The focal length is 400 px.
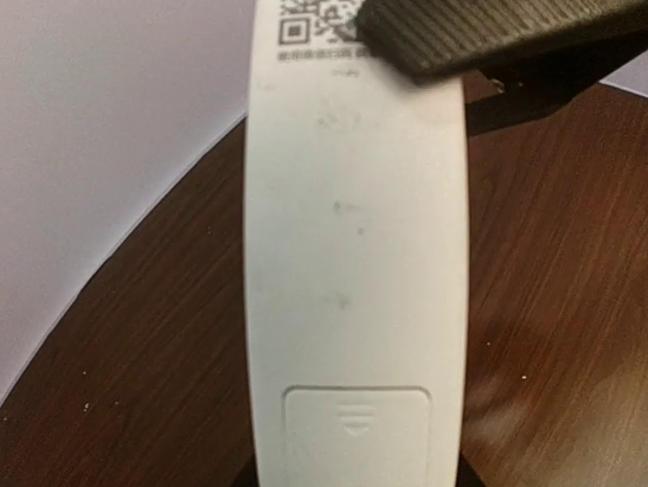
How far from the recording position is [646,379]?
0.236 meters

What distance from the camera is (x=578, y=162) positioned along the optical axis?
38.1cm

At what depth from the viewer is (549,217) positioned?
13.98 inches

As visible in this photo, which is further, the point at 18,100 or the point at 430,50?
the point at 18,100

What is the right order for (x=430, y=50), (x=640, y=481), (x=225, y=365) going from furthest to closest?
(x=225, y=365)
(x=640, y=481)
(x=430, y=50)

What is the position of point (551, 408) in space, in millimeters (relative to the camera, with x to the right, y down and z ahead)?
(175, 129, 257)

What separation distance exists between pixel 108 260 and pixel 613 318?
0.640m

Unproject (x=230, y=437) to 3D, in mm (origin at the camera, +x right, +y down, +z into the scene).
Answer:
(-88, 177, 331)

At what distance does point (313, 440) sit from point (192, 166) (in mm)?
613

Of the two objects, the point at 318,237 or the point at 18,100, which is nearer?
the point at 318,237

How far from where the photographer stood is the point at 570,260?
322 millimetres

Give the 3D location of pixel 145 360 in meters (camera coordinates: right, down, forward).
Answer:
(-0.207, 0.133, 0.415)

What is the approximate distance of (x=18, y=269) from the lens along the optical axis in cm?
46.8

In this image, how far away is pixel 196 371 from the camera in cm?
38.5

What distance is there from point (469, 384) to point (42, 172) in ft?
1.904

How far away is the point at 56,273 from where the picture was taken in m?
0.515

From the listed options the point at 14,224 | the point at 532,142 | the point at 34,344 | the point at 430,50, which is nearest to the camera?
the point at 430,50

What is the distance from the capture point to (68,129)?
18.48 inches

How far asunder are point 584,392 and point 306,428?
298 mm

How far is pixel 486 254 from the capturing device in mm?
357

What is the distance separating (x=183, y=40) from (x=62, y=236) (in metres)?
0.348

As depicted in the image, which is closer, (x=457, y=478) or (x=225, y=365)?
(x=457, y=478)

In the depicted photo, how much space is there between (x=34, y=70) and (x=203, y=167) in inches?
11.78
